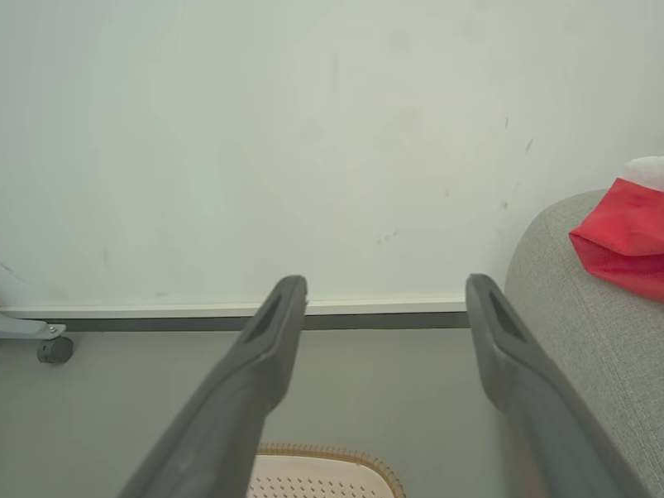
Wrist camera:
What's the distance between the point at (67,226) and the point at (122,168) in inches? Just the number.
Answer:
7.8
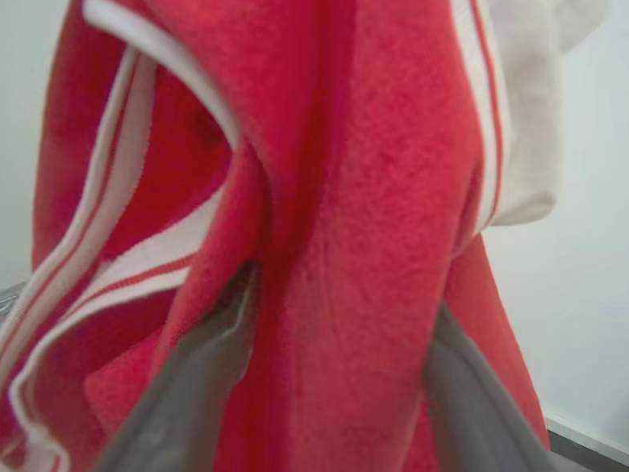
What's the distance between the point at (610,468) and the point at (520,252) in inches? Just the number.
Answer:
14.1
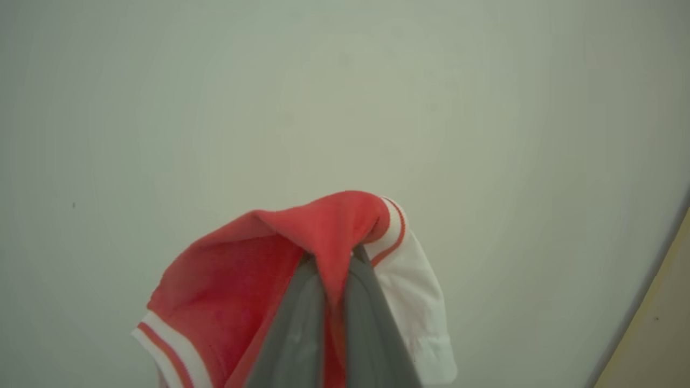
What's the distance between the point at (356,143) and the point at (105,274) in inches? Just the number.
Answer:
17.3
